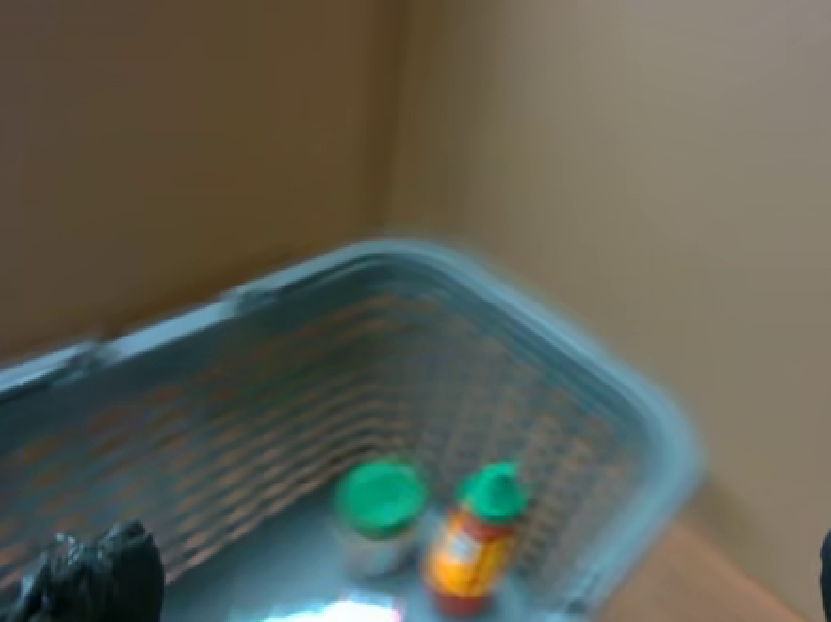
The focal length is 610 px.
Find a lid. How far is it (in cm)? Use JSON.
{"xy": [381, 489], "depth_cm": 51.3}
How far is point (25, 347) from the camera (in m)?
0.471
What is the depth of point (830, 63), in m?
0.440
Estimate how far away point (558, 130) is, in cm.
60.9
